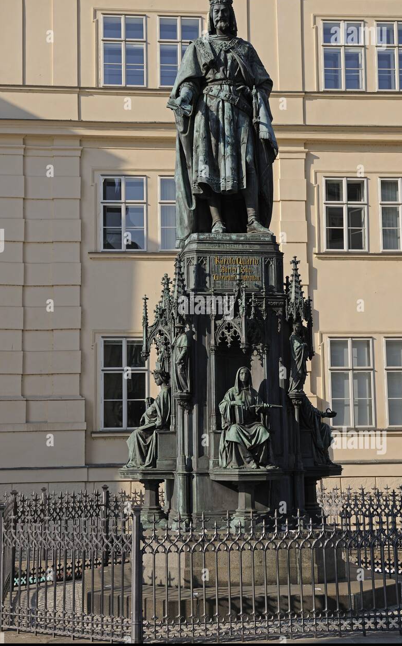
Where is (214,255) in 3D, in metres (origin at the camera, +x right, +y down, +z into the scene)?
(0.15, -0.74, 9.92)

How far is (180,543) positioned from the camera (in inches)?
357

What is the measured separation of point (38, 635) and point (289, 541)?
2.53m

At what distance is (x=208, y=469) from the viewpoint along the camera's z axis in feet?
31.3

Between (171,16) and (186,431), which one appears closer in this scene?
(186,431)

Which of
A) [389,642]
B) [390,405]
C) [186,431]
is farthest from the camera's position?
[390,405]

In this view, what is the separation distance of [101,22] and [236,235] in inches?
542

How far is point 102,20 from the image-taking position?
22.0m

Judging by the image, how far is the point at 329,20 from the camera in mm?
22576

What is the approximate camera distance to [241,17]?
2237 centimetres

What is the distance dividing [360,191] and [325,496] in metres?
10.2

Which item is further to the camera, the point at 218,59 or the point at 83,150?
the point at 83,150

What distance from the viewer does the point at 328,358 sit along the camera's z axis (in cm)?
2141

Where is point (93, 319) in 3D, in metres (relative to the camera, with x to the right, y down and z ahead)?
(-2.52, -0.08, 21.17)

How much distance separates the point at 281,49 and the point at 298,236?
471 centimetres

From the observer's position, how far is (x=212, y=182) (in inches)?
403

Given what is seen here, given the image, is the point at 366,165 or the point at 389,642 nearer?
the point at 389,642

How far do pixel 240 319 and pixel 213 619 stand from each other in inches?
122

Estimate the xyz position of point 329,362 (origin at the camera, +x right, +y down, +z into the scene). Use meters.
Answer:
(3.07, 0.94, 21.41)

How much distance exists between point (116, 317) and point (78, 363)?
139 cm

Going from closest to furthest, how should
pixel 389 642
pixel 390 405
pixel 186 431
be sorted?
pixel 389 642, pixel 186 431, pixel 390 405

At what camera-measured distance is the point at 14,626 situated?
28.9ft

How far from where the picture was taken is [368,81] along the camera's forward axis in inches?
883
